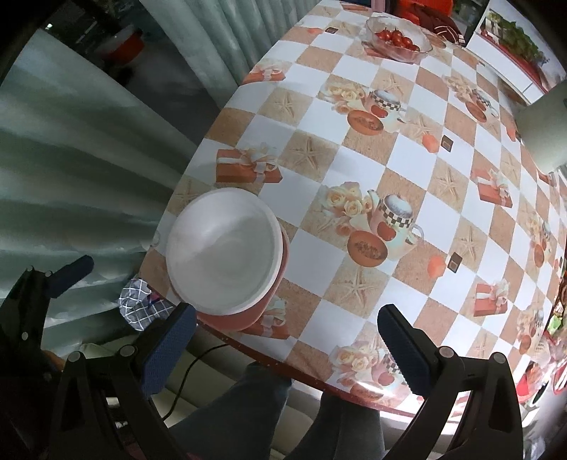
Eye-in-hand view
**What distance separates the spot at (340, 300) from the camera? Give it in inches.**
9.3 inches

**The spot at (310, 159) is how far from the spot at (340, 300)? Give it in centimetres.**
17.1 centimetres

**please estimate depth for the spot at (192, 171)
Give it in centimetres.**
27.3 centimetres

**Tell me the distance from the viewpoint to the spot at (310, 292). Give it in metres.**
0.242 metres

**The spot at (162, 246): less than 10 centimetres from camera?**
no

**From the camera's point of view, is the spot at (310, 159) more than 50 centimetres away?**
no

